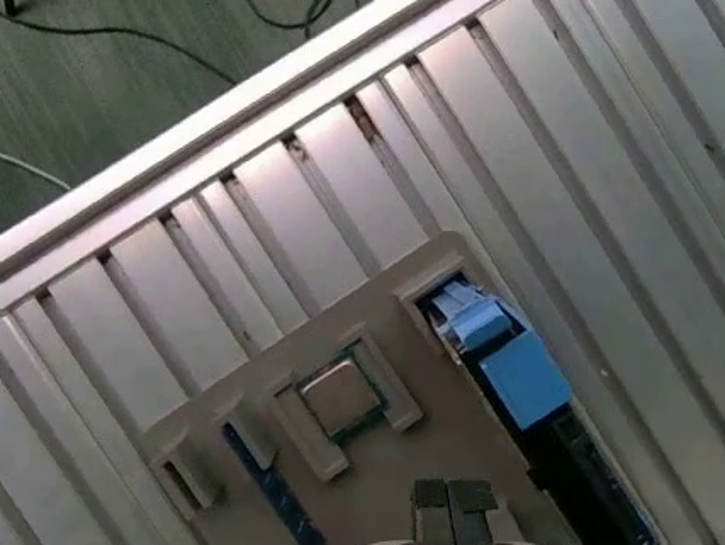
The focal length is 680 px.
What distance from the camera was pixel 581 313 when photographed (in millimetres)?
373

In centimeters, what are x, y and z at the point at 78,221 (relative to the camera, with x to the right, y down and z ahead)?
(-15.5, -2.8, 37.7)

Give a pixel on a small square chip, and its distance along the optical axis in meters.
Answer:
[337,396], 0.358 meters

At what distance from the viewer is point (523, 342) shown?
21.5 cm

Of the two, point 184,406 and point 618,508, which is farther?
point 184,406

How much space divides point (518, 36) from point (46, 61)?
42.60 inches

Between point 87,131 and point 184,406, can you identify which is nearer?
point 184,406

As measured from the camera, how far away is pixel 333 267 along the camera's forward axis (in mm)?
375

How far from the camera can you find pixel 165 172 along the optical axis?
38.3 centimetres

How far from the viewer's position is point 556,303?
1.232 feet

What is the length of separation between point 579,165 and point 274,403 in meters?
0.212

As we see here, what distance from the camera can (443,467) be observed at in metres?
0.371

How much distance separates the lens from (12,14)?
1.201 metres

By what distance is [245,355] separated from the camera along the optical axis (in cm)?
37.8

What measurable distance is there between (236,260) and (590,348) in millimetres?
204

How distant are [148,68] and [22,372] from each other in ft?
3.074

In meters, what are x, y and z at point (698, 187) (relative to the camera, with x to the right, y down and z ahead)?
(0.191, -0.048, 0.370)
